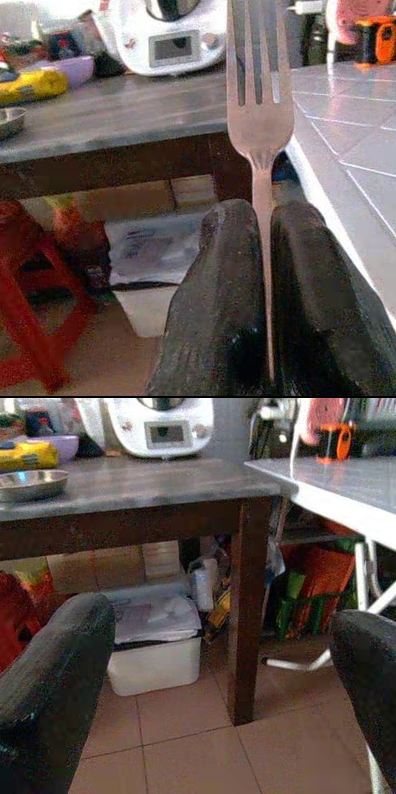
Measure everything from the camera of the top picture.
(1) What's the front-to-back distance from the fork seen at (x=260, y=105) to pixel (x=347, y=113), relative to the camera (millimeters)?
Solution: 341 millimeters.
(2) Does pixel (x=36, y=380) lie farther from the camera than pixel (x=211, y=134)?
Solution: Yep.
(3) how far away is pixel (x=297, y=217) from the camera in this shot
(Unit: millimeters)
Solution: 83 millimeters.
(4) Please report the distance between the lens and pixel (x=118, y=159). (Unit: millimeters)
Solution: 588 millimeters.
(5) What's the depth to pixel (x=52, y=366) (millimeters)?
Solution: 1033 millimeters.
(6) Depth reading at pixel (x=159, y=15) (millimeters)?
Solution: 908 millimeters.
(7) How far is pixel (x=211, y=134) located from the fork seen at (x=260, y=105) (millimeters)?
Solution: 428 millimeters.
